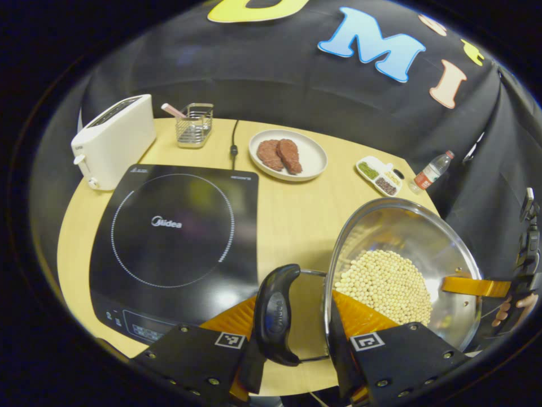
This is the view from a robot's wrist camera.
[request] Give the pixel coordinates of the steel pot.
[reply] (425, 232)
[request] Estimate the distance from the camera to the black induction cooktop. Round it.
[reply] 0.26 m.
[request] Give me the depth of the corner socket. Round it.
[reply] Can't see any corner socket.
